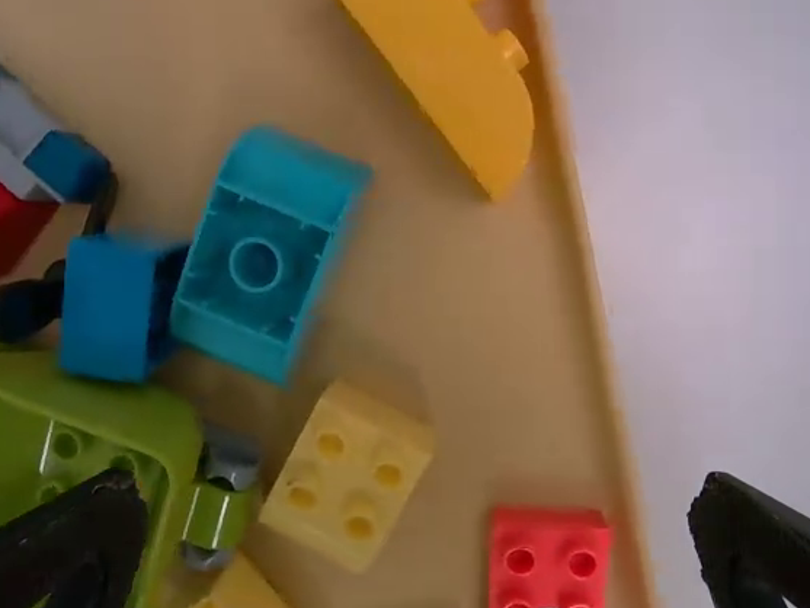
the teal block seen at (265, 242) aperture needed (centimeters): 3.3
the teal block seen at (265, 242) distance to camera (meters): 0.135
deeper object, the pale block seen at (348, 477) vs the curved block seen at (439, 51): pale block
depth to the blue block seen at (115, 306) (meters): 0.130
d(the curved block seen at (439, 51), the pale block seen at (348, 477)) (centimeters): 10.3
